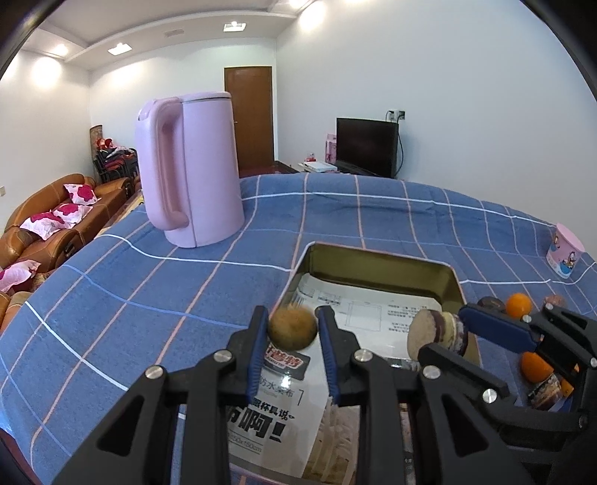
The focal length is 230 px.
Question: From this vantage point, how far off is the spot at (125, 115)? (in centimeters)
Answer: Maybe 259.1 cm.

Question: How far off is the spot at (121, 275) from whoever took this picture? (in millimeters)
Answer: Roughly 237 mm from the viewpoint.

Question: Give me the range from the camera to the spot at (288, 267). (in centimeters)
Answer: The camera is 26.2 cm from the spot at (288, 267).

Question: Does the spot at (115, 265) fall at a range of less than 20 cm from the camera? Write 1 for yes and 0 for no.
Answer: 0

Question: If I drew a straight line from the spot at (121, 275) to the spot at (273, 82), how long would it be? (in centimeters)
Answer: Looks like 445.7 cm.

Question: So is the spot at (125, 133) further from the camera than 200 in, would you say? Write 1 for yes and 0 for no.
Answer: 0

